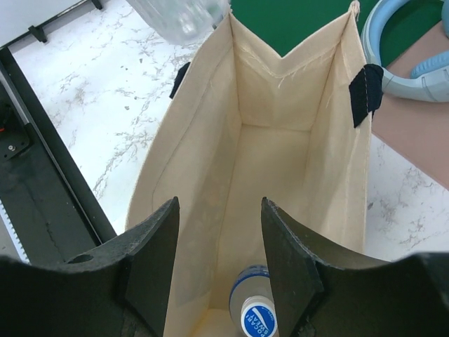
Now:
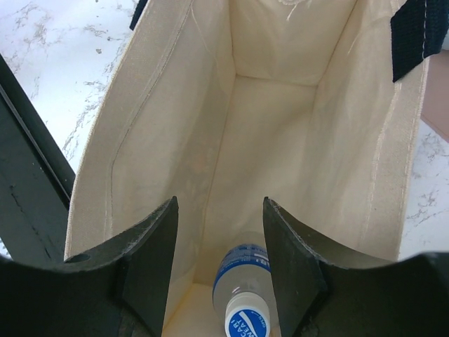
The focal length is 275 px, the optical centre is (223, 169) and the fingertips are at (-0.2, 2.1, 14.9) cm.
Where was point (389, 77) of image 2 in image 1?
[352, 125]
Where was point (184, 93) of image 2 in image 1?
[204, 139]
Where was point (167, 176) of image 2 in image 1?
[190, 204]
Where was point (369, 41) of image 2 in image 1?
[338, 99]
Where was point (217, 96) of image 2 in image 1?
[227, 141]
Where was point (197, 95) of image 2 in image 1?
[213, 141]
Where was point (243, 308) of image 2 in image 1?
[255, 304]
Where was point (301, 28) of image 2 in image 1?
[290, 91]
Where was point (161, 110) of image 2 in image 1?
[188, 152]
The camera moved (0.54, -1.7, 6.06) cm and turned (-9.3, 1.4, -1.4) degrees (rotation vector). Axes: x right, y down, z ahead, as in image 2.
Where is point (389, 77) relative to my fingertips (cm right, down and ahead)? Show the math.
Match in image 1: (352, 125)
Lens distortion: small
With the camera's turn undone = (352, 125) rotated by (9.3, -1.4, 1.4) degrees = (350, 82)
Shift in x = 350 - 389 = -39 px
Pixels from centre = 350 - 223 = 127 px
Depth = (focal length · move right - pixels from centre · move ahead) / shift = (275 · 0.54 - 127 · 6.06) / (-39) = (148.5 - 769.62) / (-39) = -621.12 / (-39) = 15.9 cm
Right of the camera = (x - centre x) · depth / focal length = (389 - 223) · 15.9 / 275 = 9.6 cm
Down from the camera = (y - centre y) · depth / focal length = (77 - 169) · 15.9 / 275 = -5.3 cm
From the fingertips = (right, down, depth) - fingertips = (9.6, -5.3, 15.9) - (-0.2, 2.1, 14.9) = (9.8, -7.4, 1.0) cm
Would closing now pinch that exact spot? no
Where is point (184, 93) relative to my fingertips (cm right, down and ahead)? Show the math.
Match in image 1: (204, 139)
Lens distortion: small
With the camera's turn undone = (204, 139) rotated by (9.3, -1.4, 1.4) degrees = (198, 92)
Shift in x = 198 - 184 = 14 px
Pixels from centre = 198 - 223 = -25 px
Depth = (focal length · move right - pixels from centre · move ahead) / shift = (275 · 0.54 - (-25) · 6.06) / 14 = (148.5 - (-151.5)) / 14 = 300 / 14 = 21.4 cm
Right of the camera = (x - centre x) · depth / focal length = (184 - 223) · 21.4 / 275 = -3.0 cm
Down from the camera = (y - centre y) · depth / focal length = (93 - 169) · 21.4 / 275 = -5.9 cm
From the fingertips = (right, down, depth) - fingertips = (-3.0, -5.9, 21.4) - (-0.2, 2.1, 14.9) = (-2.8, -8.0, 6.5) cm
Would closing now pinch that exact spot? no
